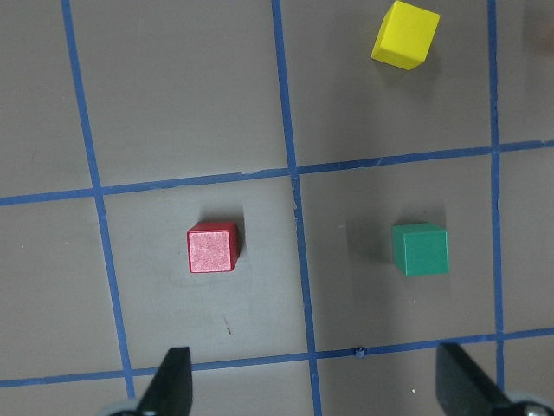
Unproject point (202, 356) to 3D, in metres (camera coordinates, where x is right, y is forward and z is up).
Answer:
(-0.098, 0.517, -0.189)

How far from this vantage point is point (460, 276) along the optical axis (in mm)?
500

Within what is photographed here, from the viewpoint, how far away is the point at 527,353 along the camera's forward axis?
1.688ft

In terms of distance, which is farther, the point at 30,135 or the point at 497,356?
the point at 497,356

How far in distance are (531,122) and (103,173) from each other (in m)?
0.513

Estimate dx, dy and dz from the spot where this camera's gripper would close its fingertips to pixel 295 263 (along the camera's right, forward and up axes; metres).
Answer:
(0.008, 0.339, -0.010)

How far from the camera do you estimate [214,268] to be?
44.7 cm

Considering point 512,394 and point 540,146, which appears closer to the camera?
point 540,146

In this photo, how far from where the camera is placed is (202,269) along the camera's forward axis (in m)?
0.447

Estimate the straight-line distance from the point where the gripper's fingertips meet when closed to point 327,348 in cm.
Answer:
37.8

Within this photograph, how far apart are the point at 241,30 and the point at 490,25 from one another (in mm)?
284

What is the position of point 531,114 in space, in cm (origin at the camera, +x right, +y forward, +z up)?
(29.7, 47.1, 11.2)

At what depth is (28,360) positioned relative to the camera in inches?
20.45

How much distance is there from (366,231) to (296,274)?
0.101 meters

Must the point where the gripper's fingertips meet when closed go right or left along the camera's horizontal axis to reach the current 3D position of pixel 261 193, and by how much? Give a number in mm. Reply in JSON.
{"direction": "left", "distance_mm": 34}

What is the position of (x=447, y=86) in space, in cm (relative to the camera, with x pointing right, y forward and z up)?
(19.5, 46.7, 14.4)

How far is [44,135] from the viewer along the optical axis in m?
0.478

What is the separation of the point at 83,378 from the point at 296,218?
0.348 meters

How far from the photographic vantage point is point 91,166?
483 mm

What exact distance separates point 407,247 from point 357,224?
0.070 m

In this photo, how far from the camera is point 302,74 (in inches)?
18.34

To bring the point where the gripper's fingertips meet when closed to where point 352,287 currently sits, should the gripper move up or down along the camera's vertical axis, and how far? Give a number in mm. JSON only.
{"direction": "down", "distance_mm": 40}

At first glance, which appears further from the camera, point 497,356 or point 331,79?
point 497,356

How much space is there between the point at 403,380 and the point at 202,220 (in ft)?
1.082

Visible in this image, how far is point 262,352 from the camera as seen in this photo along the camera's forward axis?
51.6cm
